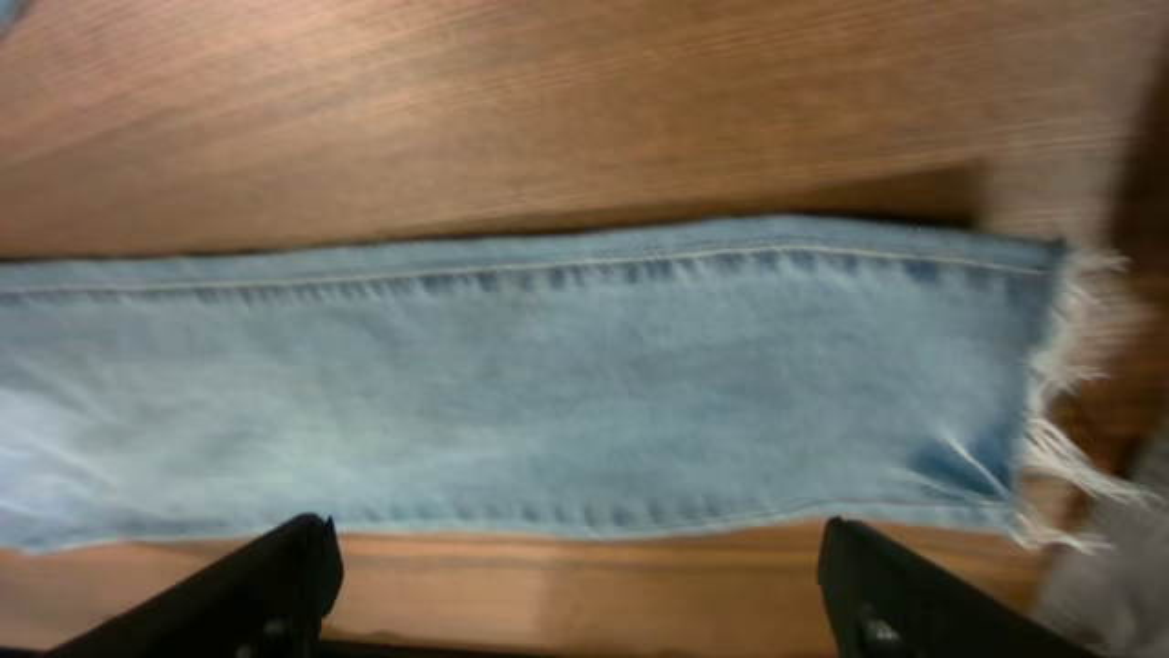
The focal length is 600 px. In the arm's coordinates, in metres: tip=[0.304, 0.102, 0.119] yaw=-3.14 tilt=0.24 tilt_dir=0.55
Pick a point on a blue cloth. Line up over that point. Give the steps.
Blue cloth: at (727, 373)
Spot straight below the gripper: (658, 233)
Gap right in the picture ≈ 0.031 m
Gap up in the picture ≈ -0.055 m
Picture right, in the arm's axes = (cos(yaw), sin(yaw)) = (cos(-3.14), sin(-3.14)) = (-1.000, -0.002)
Picture up, in the arm's axes = (-sin(yaw), cos(yaw)) = (0.002, -1.000)
Move = gap right × picture right + gap up × picture up = 0.031 × (-1.000, -0.002) + (-0.055) × (0.002, -1.000) = (-0.031, 0.055) m
New position = tip + move = (0.304, 0.102) + (-0.031, 0.055) = (0.273, 0.157) m
Distance to move = √((-0.031)² + 0.055²) = 0.063 m
Lined up before moving (within 0.02 m)? 0.063 ≥ 0.02, so no
